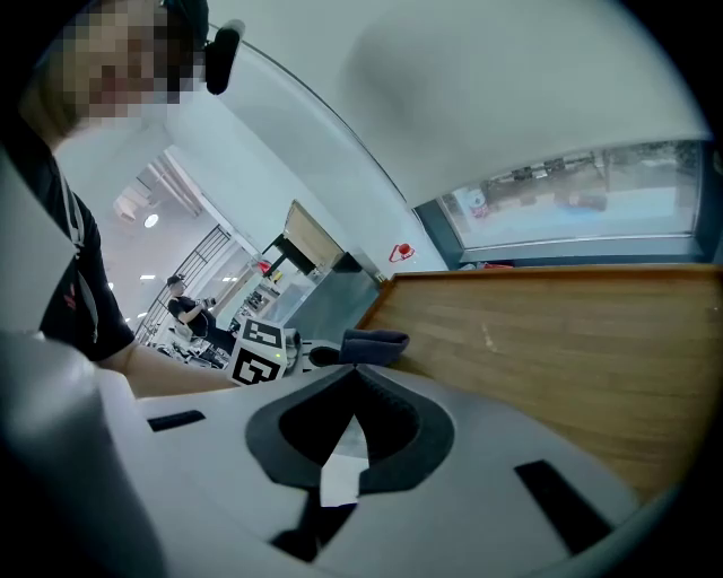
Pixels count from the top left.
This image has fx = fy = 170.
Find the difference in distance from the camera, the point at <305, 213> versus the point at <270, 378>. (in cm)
The range offset of the point at <305, 213> beyond the point at <270, 378> is 29.3 cm.
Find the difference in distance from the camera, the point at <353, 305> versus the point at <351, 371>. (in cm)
The range offset of the point at <353, 305> beyond the point at <351, 371> is 35.6 cm.
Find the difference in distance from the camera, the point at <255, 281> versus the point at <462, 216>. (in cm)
The range offset of the point at <255, 281> beyond the point at <462, 216> is 101.2 cm.
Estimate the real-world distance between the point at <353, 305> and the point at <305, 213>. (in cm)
In the real scene, the point at <353, 305> and the point at <305, 213> are separated by 30.0 cm, point to point.
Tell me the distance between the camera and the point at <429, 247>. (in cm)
By my estimate, the point at <429, 247> is 58.9 cm from the camera.
